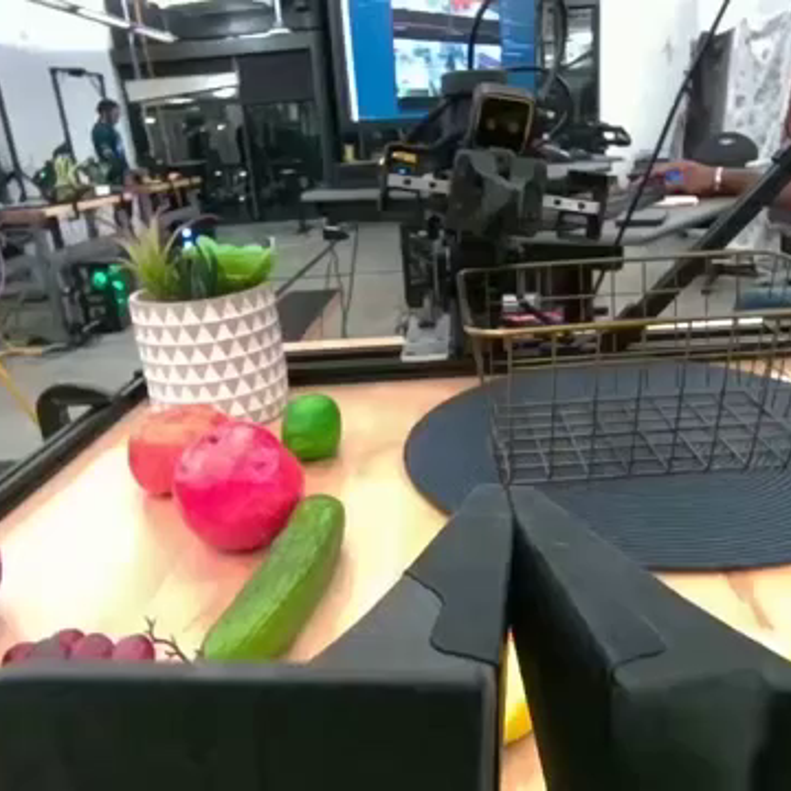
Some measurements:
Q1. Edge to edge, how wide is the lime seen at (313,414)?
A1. Roughly 4.5 cm

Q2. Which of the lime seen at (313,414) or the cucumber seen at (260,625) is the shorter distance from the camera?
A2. The cucumber

